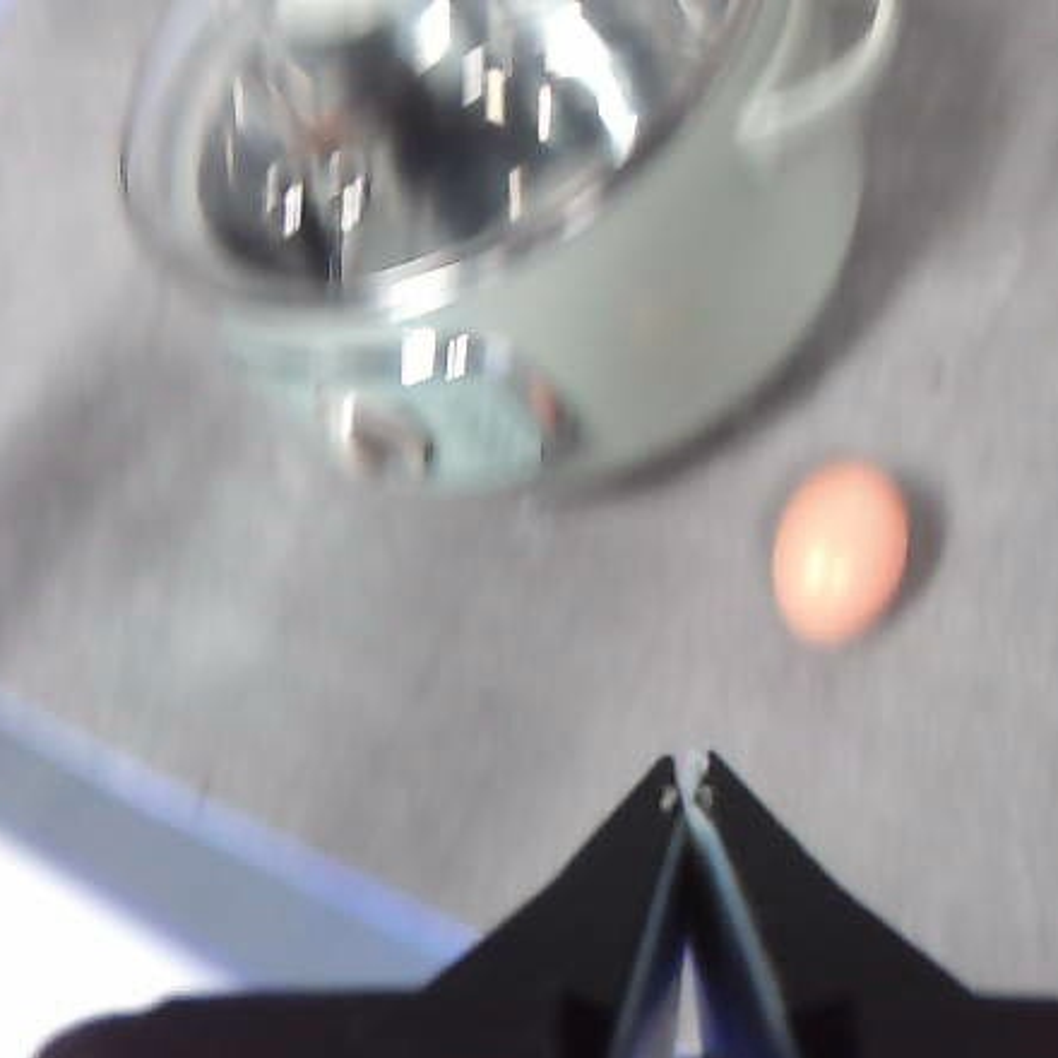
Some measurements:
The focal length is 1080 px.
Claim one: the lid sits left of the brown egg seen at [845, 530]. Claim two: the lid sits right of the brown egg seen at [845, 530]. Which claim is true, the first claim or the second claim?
the first claim
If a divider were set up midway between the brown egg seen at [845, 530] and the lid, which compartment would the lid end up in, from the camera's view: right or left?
left
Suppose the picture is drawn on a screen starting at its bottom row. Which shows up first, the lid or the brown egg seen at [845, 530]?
the brown egg
